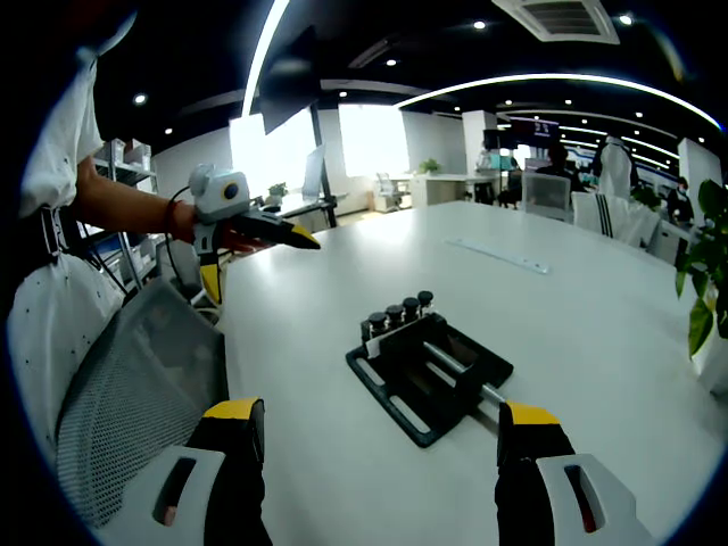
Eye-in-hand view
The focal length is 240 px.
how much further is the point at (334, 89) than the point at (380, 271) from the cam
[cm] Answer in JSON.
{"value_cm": 282.1}
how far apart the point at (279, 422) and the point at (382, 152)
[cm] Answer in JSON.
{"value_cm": 544.4}
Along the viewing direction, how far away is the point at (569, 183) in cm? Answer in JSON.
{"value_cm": 127.3}
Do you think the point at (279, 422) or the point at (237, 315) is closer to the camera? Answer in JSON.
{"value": "point at (279, 422)"}
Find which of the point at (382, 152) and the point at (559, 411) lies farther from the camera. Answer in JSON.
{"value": "point at (382, 152)"}
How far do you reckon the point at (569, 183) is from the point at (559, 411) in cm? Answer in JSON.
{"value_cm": 194.8}
